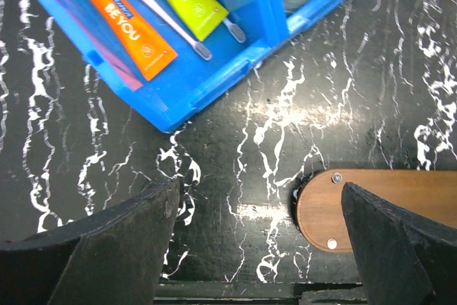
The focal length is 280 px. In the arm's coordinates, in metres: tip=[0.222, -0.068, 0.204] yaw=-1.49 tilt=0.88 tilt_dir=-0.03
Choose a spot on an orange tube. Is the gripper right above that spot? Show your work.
Orange tube: pixel (151, 53)
Spot straight below the gripper: (241, 168)
Offset right in the picture: about -0.102 m
Offset up in the picture: about 0.130 m
Picture right, in the arm's axes = (cos(yaw), sin(yaw)) = (cos(-1.49), sin(-1.49)) = (0.081, -0.997)
Picture up, in the arm's axes = (-sin(yaw), cos(yaw)) = (0.997, 0.081)
Move = offset right * picture right + offset up * picture up = -0.102 * (0.081, -0.997) + 0.130 * (0.997, 0.081) = (0.121, 0.112) m
New position = tip + move = (0.222, -0.068) + (0.121, 0.112) = (0.343, 0.044) m
Length of the move = sqrt(0.121^2 + 0.112^2) = 0.165 m
Lined up (within 0.02 m)? 0.165 >= 0.02, so no
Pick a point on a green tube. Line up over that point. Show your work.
Green tube: pixel (202, 14)
Spot straight below the gripper: (241, 168)
Offset right in the picture: about -0.046 m
Offset up in the picture: about 0.176 m
Picture right, in the arm's axes = (cos(yaw), sin(yaw)) = (cos(-1.49), sin(-1.49)) = (0.081, -0.997)
Picture up, in the arm's axes = (-sin(yaw), cos(yaw)) = (0.997, 0.081)
Move = offset right * picture right + offset up * picture up = -0.046 * (0.081, -0.997) + 0.176 * (0.997, 0.081) = (0.172, 0.060) m
New position = tip + move = (0.222, -0.068) + (0.172, 0.060) = (0.394, -0.008) m
Length of the move = sqrt(0.172^2 + 0.060^2) = 0.182 m
Already lined up (within 0.02 m)? 0.182 >= 0.02, so no
